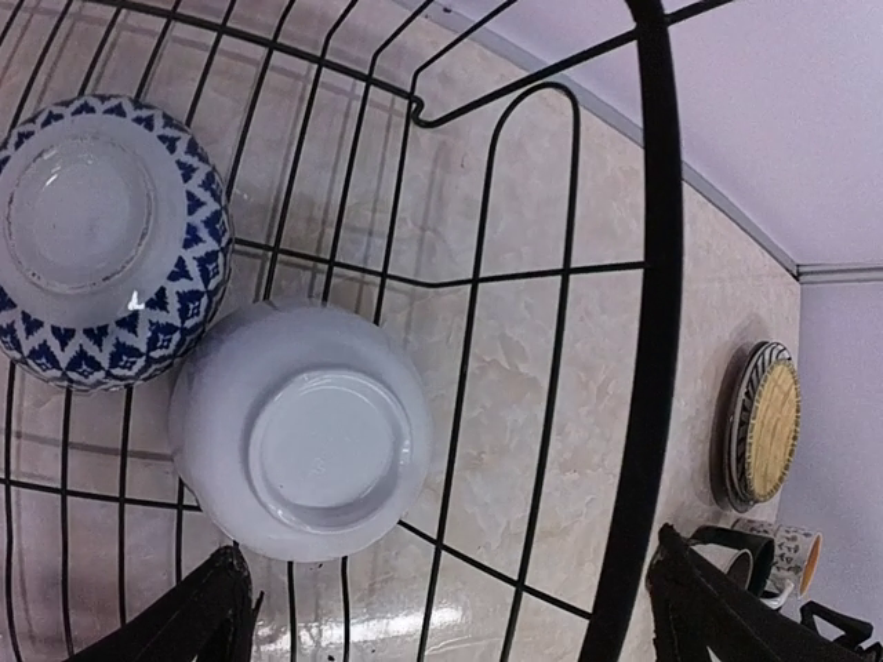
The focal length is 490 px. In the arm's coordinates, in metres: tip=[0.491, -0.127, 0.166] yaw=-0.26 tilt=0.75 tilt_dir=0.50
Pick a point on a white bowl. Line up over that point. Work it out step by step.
White bowl: at (301, 424)
Going straight down, the gripper lands at: (320, 488)
Gap right in the picture ~ -0.006 m
Gap up in the picture ~ 0.023 m
Picture right, in the arm's axes = (cos(yaw), sin(yaw)) = (cos(-0.26), sin(-0.26)) = (0.966, -0.257)
Picture up, in the arm's axes = (-sin(yaw), cos(yaw)) = (0.257, 0.966)
Move = gap right * picture right + gap up * picture up = -0.006 * (0.966, -0.257) + 0.023 * (0.257, 0.966) = (0.000, 0.024) m
New position = tip + move = (0.491, -0.127) + (0.000, 0.024) = (0.491, -0.103) m
Length of the move = sqrt(0.000**2 + 0.024**2) = 0.024 m
Already lined up (within 0.02 m)? 0.024 >= 0.02, so no
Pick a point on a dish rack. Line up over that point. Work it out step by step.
Dish rack: at (629, 531)
Going straight down, the gripper lands at: (320, 488)
Gap right in the picture ~ 0.066 m
Gap up in the picture ~ -0.009 m
Picture right, in the arm's axes = (cos(yaw), sin(yaw)) = (cos(-0.26), sin(-0.26)) = (0.966, -0.257)
Picture up, in the arm's axes = (-sin(yaw), cos(yaw)) = (0.257, 0.966)
Move = gap right * picture right + gap up * picture up = 0.066 * (0.966, -0.257) + (-0.009) * (0.257, 0.966) = (0.061, -0.026) m
New position = tip + move = (0.491, -0.127) + (0.061, -0.026) = (0.552, -0.153) m
Length of the move = sqrt(0.061**2 + (-0.026)**2) = 0.066 m
Already lined up (within 0.02 m)? 0.066 >= 0.02, so no
